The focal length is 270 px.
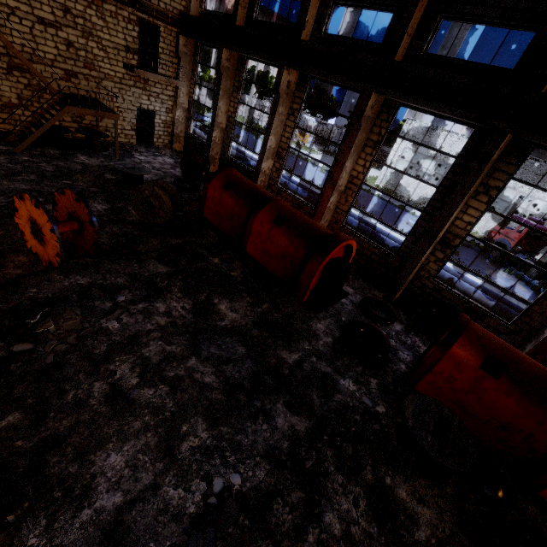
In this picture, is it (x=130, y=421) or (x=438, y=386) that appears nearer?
(x=130, y=421)

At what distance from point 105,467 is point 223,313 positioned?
433 cm

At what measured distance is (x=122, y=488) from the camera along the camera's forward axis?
13.7 ft

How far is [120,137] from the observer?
56.7 ft

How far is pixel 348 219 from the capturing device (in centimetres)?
1605

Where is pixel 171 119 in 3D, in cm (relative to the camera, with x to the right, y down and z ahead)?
(-701, -1058, 1877)

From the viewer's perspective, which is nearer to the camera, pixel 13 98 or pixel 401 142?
pixel 13 98

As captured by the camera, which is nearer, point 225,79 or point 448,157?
point 225,79

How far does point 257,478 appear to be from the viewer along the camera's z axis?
477 centimetres

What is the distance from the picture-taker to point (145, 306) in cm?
718

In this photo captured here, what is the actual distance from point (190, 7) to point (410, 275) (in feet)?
62.4

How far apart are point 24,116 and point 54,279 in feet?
41.6

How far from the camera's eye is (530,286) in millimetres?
19812

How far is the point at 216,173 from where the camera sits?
1159cm

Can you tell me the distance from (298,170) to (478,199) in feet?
70.8

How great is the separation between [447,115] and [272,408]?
33.8 ft

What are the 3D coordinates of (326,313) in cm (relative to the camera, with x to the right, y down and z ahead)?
(182, 136, 933)

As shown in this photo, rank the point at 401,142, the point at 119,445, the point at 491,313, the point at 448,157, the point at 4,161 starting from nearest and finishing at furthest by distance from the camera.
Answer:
the point at 119,445 < the point at 491,313 < the point at 4,161 < the point at 448,157 < the point at 401,142

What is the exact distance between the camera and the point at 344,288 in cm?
1130

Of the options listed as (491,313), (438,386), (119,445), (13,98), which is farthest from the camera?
(13,98)

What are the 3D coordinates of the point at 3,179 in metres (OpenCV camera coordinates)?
(-9.89, -3.43, 10.03)

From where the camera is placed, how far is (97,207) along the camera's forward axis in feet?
34.2

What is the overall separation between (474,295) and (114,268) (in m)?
14.7
